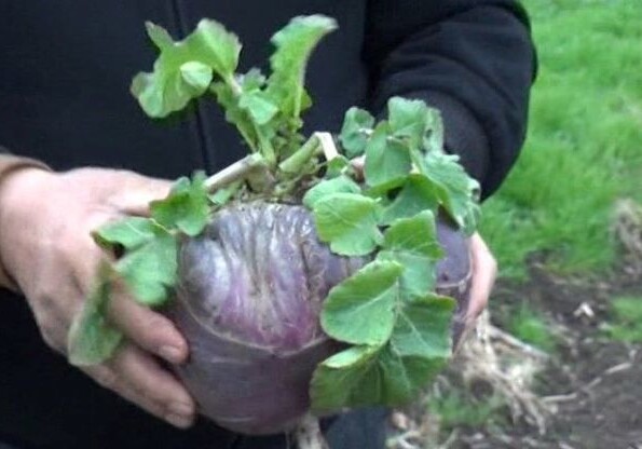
How far from the camera would you say the cut stem at (235,172) is in meters?
roughly 1.59 m

Work out how much farther the point at (467,114) lies from the camera than the point at (411,153) does. Use meters.
roughly 0.58 m

Tell me the distance from the camera to the point at (54,264). Use meters.
roughly 1.70 m

